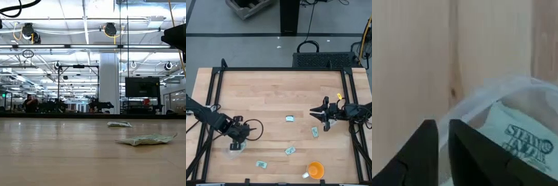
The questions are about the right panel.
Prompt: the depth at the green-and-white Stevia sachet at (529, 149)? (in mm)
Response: The green-and-white Stevia sachet at (529, 149) sits about 170 mm away.

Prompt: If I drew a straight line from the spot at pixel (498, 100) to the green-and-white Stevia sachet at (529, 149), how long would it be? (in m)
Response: Approximately 0.031 m.

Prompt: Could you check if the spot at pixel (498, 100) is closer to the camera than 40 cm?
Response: yes

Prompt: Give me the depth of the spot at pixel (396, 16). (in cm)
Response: It's roughly 15.8 cm from the lens.

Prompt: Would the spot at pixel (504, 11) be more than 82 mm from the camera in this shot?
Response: yes

